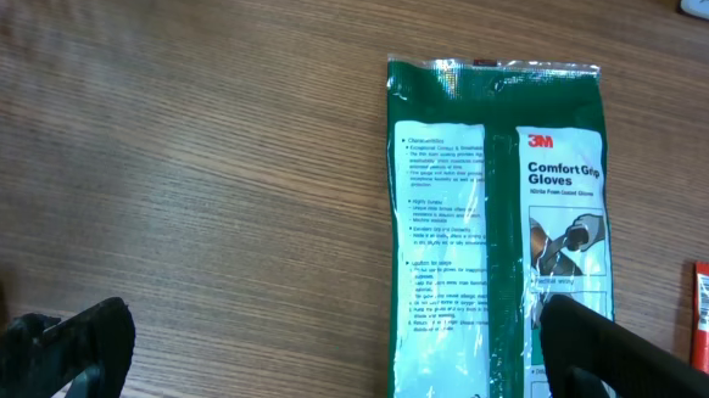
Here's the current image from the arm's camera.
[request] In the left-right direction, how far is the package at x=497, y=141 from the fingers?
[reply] 9.3 centimeters to the right
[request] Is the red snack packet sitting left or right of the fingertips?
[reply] right
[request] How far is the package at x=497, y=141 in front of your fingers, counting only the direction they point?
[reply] 14.7 centimeters
